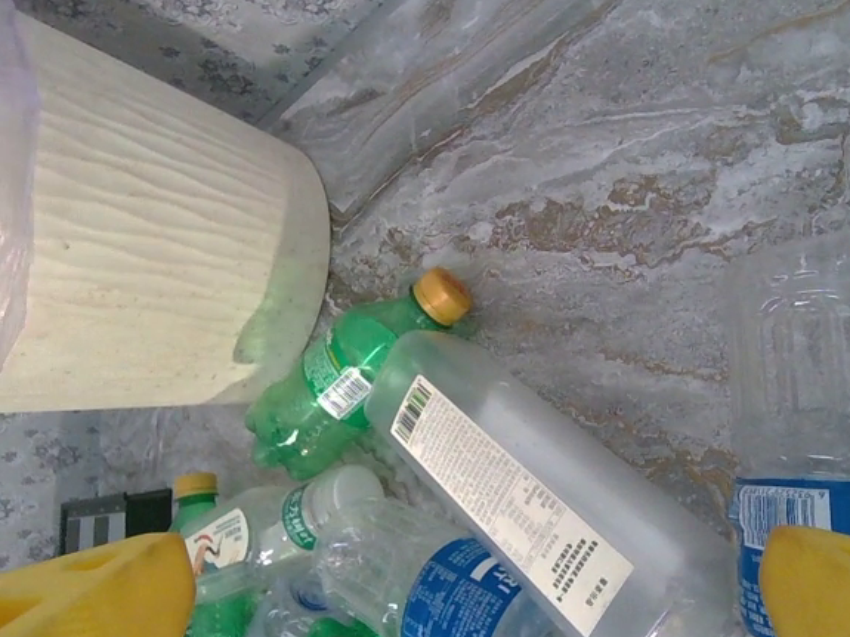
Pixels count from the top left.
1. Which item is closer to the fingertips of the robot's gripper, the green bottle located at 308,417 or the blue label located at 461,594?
blue label
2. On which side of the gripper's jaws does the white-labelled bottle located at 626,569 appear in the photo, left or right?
right
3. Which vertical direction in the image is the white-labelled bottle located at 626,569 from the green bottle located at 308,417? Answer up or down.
down
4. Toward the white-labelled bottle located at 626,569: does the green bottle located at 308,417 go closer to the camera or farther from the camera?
closer
